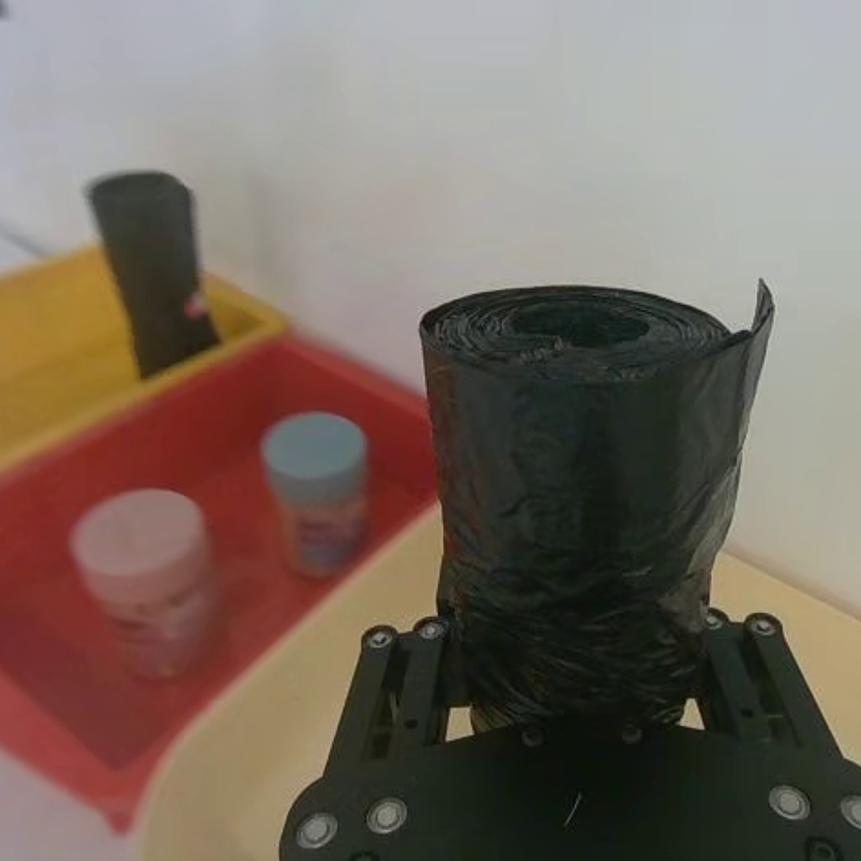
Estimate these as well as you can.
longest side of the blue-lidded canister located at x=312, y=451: 9 cm.
